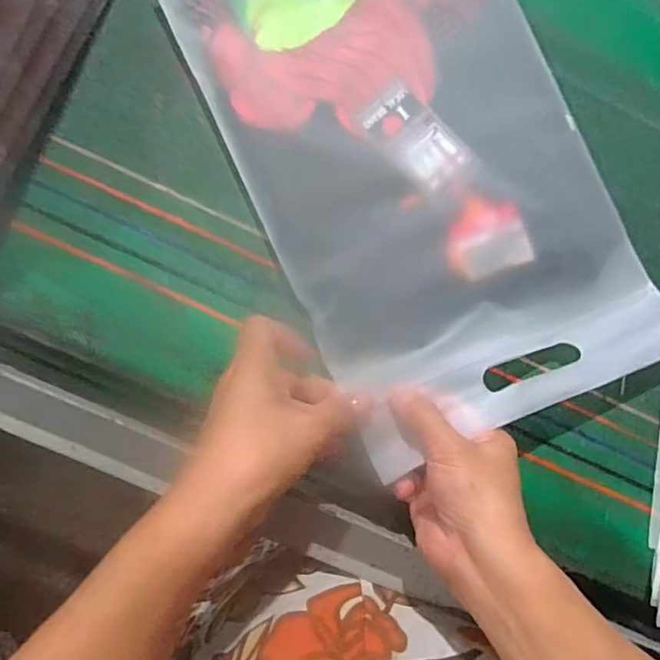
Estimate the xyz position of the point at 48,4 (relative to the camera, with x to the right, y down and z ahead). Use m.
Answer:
(-0.167, -0.190, 0.373)

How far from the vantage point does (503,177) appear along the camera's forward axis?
402 mm

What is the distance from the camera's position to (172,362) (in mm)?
376

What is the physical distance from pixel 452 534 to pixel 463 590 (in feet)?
0.103

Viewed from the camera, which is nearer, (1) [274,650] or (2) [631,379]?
(1) [274,650]

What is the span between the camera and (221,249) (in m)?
0.391

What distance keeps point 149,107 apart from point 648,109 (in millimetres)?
374

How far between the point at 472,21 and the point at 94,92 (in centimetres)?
26.6

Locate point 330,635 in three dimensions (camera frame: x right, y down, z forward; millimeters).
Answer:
(0, 194, 328)

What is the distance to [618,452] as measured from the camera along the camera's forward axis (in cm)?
38.9

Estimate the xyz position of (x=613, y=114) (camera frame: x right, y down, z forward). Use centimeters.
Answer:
(22.1, -16.2, 45.5)

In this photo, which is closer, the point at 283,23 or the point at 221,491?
the point at 221,491

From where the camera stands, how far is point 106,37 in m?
0.419

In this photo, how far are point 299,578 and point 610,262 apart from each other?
1.029ft

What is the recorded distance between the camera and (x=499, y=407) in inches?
13.65

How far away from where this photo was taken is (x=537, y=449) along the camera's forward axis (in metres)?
0.385

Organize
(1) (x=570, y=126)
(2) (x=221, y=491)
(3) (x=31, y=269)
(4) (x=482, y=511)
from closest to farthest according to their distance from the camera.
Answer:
(2) (x=221, y=491) → (4) (x=482, y=511) → (3) (x=31, y=269) → (1) (x=570, y=126)

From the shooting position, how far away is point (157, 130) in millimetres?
404

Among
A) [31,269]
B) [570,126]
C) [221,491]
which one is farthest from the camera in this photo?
[570,126]

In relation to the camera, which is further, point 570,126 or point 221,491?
point 570,126

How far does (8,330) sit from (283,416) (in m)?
0.213

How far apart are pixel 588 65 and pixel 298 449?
39.0 cm

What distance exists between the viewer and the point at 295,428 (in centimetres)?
28.2
